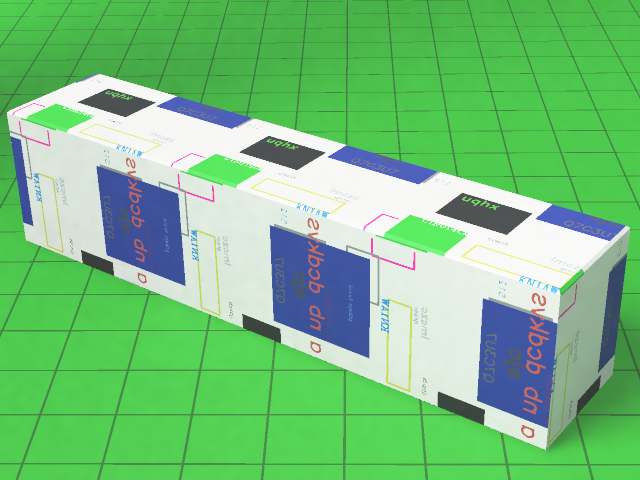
- Distance of the spot at [272, 114] from the lens?
- Approximately 49.2 cm.
- Where along the depth axis is the spot at [101, 290], counting from the camera?
- Approximately 37.6 cm.
- The spot at [325, 216] — depth?
- Approximately 31.7 cm.
- What distance is there between the spot at [353, 268] and the box located at [331, 250]?
- Approximately 0.8 cm.
- The spot at [353, 268] is it farther from camera than the spot at [23, 190]? Reply YES or NO.
- NO.
